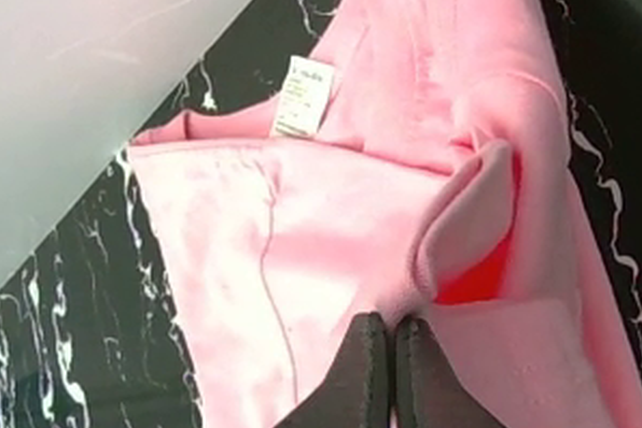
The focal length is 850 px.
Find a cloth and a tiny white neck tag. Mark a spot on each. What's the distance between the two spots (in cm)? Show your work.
Cloth: at (343, 220), depth ≈ 32.7 cm
Tiny white neck tag: at (304, 91), depth ≈ 35.1 cm
Gap across the image ≈ 5.7 cm
Depth gap = 35.1 − 32.7 = 2.4 cm
Straight-line distance = √(gap across the image² + depth gap²) = √(5.7² + 2.4²) = 6.2 cm
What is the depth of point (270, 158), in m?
0.358
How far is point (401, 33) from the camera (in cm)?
29.9
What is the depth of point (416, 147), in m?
0.297
